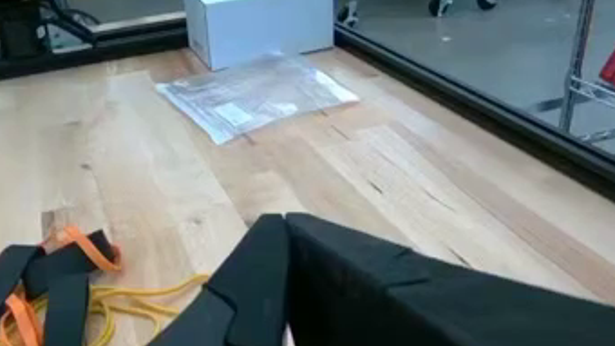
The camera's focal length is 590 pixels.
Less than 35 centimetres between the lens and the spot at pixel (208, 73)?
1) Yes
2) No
2)

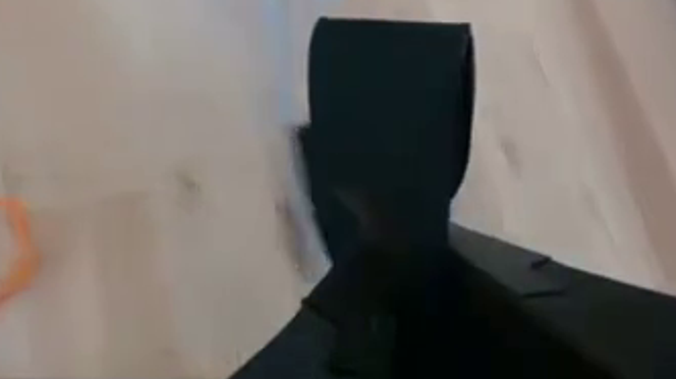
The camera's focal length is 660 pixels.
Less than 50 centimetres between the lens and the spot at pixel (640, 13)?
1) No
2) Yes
2)

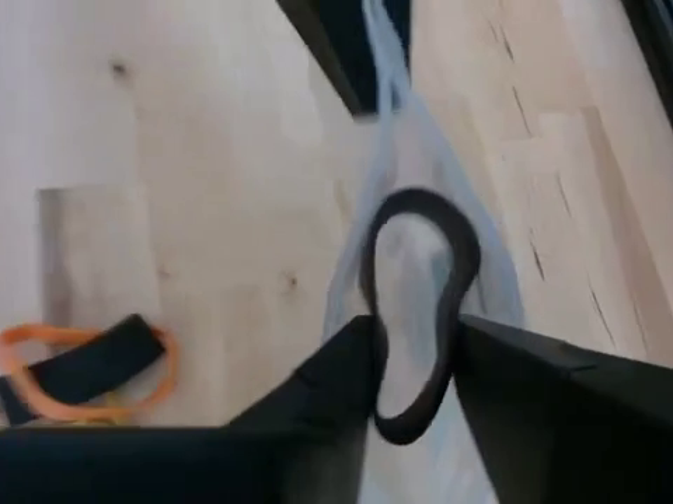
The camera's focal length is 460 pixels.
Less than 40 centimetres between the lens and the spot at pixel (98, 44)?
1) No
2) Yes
2)

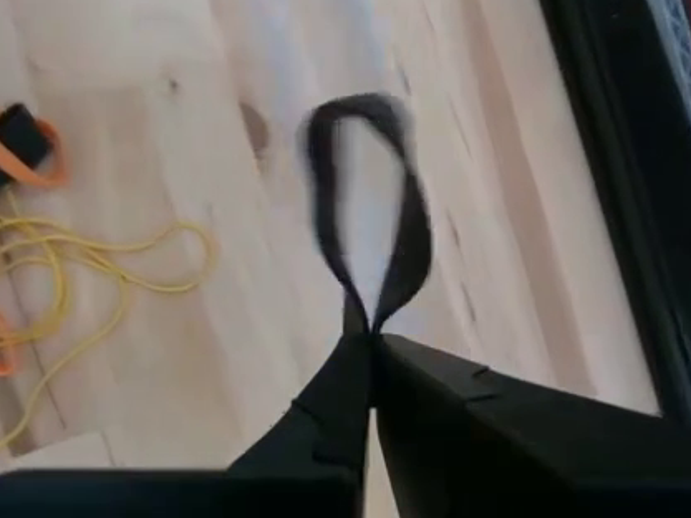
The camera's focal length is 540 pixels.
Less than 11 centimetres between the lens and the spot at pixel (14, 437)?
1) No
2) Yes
1)

